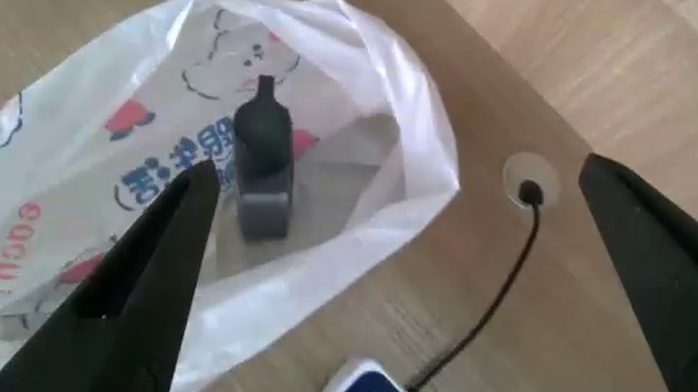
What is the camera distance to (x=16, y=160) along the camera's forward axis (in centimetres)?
26.2

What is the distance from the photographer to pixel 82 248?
0.947 feet

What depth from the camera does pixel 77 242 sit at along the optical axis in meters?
0.29

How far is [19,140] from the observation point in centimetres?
25.6
